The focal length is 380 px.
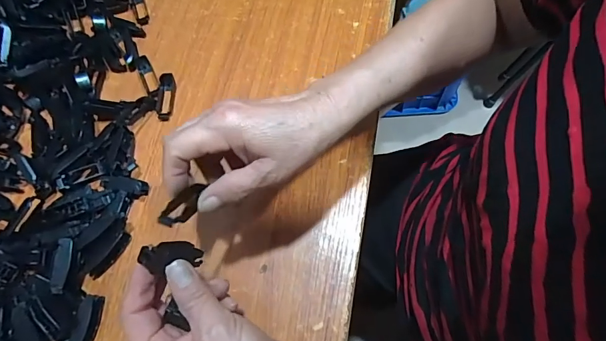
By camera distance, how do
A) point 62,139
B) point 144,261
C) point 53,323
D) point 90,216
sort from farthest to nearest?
point 62,139 → point 90,216 → point 53,323 → point 144,261

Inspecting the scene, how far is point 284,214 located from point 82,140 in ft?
0.772

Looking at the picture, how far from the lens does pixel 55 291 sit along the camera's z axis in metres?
0.337

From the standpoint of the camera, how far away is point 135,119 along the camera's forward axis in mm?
423

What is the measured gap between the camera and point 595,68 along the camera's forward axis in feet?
0.720

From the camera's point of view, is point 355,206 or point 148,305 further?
point 355,206

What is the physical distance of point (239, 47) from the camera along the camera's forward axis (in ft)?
1.504

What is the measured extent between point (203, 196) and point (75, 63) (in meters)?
0.309

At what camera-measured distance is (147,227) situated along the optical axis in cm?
38.4

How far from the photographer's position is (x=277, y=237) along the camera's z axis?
1.203ft

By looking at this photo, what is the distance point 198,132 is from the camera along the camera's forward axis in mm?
256

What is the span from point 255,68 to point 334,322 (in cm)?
29.0

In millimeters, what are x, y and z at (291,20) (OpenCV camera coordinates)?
(-14, -185, 463)

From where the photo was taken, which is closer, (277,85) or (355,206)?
(355,206)

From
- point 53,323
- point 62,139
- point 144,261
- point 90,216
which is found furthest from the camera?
point 62,139

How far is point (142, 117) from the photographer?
0.431 metres

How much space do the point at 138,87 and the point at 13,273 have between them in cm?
23.2

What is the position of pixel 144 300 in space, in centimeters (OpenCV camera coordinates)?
(-10.9, 8.9, 25.7)

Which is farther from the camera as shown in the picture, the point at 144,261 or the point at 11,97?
the point at 11,97

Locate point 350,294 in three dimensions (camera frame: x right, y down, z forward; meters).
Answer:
(0.043, 0.112, 0.339)

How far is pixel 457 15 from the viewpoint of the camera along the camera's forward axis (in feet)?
1.036

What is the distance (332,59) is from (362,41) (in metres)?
0.043

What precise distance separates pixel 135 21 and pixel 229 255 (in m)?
0.330
